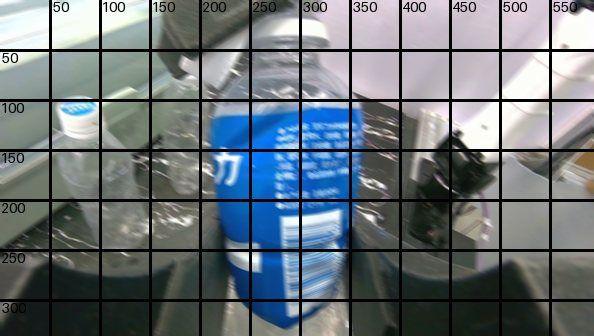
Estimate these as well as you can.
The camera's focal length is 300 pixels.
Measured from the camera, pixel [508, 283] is 3.8 cm away.
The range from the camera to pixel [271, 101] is 9.1 cm.
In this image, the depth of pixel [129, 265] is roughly 7.0 cm.
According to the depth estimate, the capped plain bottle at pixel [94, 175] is 27.4 cm from the camera.
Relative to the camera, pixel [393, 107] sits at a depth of 77.8 cm.
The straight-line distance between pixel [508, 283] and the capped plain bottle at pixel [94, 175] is 31.4 cm.
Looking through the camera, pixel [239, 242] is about 10.1 cm away.
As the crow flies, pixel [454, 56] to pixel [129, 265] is 74.9 cm.
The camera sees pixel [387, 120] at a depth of 70.6 cm.
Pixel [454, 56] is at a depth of 64.8 cm.
